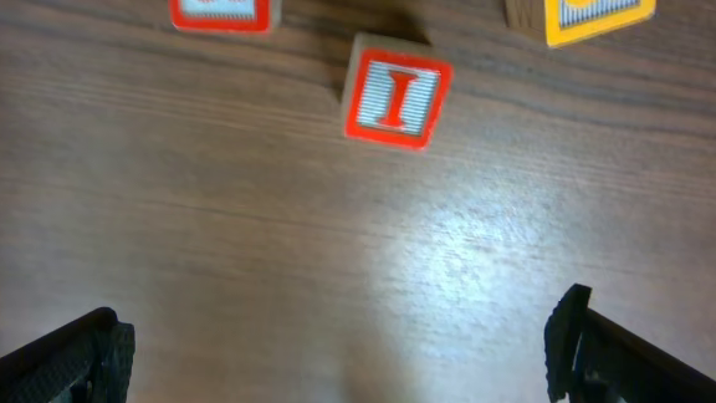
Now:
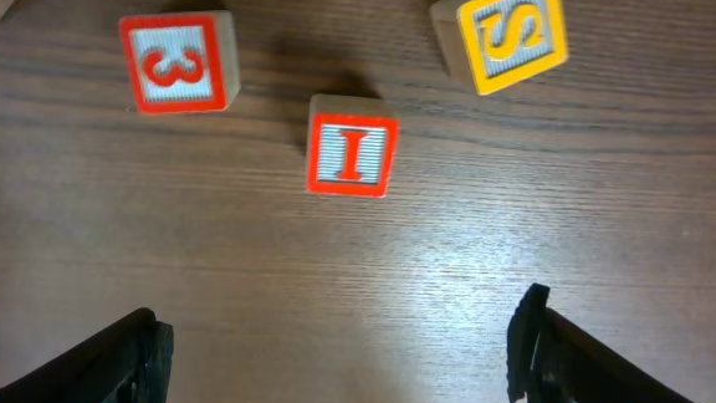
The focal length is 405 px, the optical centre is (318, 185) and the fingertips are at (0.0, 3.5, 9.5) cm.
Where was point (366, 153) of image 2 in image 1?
[413, 98]
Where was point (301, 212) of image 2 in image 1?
[329, 162]
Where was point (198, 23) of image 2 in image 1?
out of view
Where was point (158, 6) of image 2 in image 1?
out of view
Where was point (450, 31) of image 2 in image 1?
out of view
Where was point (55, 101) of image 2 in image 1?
[79, 11]
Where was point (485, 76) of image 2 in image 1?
[558, 25]
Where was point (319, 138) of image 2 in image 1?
[366, 76]
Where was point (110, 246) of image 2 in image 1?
[123, 178]
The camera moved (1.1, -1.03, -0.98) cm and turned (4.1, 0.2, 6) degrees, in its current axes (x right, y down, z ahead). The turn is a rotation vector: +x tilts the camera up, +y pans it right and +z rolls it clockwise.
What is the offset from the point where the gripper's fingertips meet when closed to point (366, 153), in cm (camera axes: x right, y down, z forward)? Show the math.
Same point in image 1: (413, 98)
Lens distortion: small
With the camera's turn undone = (413, 98) rotated by (-4.1, -0.2, -6) degrees = (402, 119)
Shift in x = 402 − 366 = 36 px
Pixels from centre = 402 − 318 = 84 px
Depth = (focal length × move right − pixels from centre × move ahead) / shift = (405 × 1.1 − 84 × (-0.98)) / 36 = (445.5 − (-82.32)) / 36 = 527.82 / 36 = 14.7 cm
Right of the camera = (x − centre x) × depth / focal length = (366 − 318) × 14.7 / 405 = 1.7 cm
Down from the camera = (y − centre y) × depth / focal length = (153 − 185) × 14.7 / 405 = -1.2 cm
Offset = (right, down, depth) − fingertips = (1.7, -1.2, 14.7) − (0.0, 3.5, 9.5) = (1.7, -4.7, 5.2) cm
Between the fingers? no
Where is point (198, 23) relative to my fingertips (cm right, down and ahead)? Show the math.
Same point in image 1: out of view, so can't triangulate
Estimated depth ≈ 12.3 cm
Right of the camera = (x − centre x) × depth / focal length = (198 − 318) × 12.3 / 405 = -3.6 cm
Down from the camera = (y − centre y) × depth / focal length = (23 − 185) × 12.3 / 405 = -4.9 cm
Offset = (right, down, depth) − fingertips = (-3.6, -4.9, 12.3) − (0.0, 3.5, 9.5) = (-3.6, -8.4, 2.8) cm
Between the fingers? no
